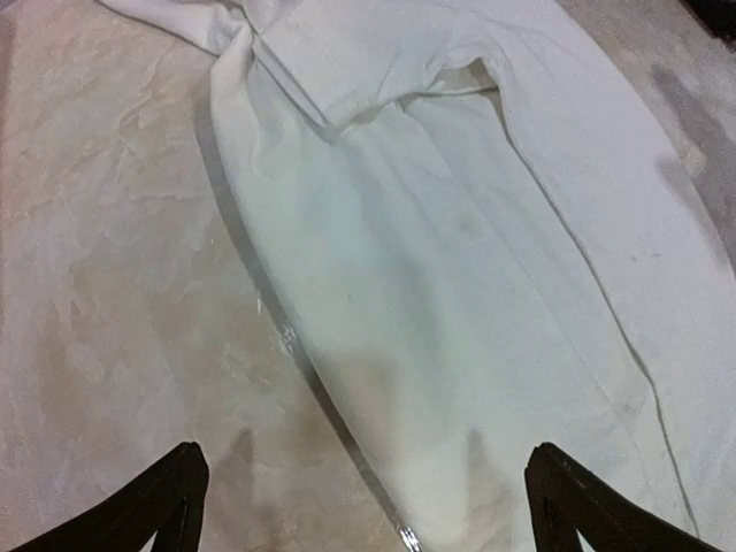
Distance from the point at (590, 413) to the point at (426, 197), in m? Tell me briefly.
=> Estimated: 0.134 m.
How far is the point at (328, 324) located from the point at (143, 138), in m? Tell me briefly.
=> Roughly 0.136 m in a straight line.
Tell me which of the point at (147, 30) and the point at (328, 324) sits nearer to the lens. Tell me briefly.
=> Going with the point at (328, 324).
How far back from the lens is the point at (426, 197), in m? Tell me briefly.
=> Estimated at 0.177 m.
